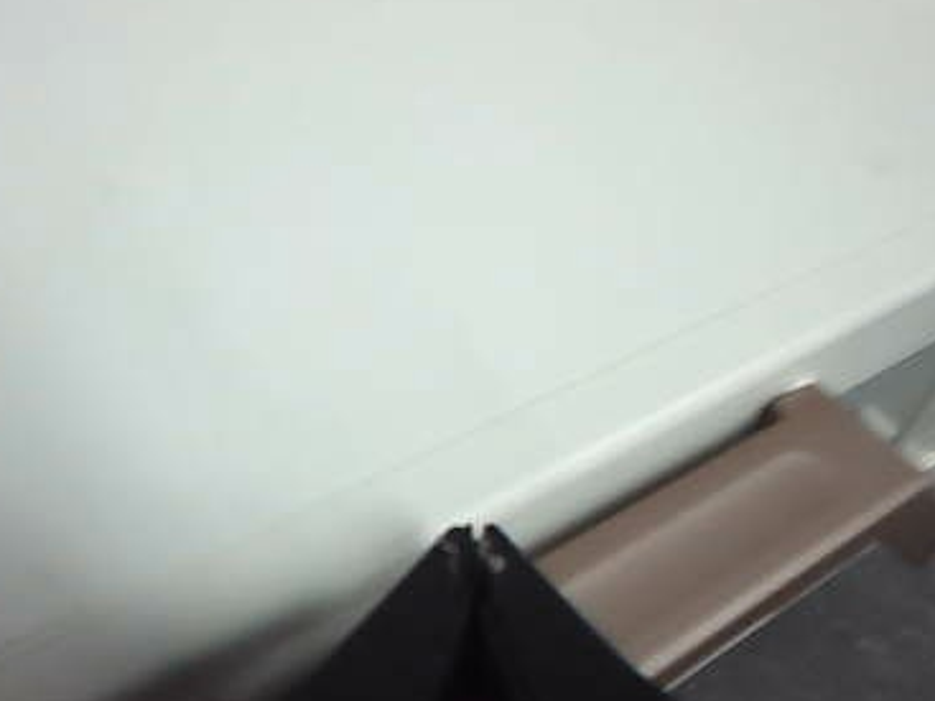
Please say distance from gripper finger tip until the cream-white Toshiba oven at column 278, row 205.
Distance is 10.7 cm.
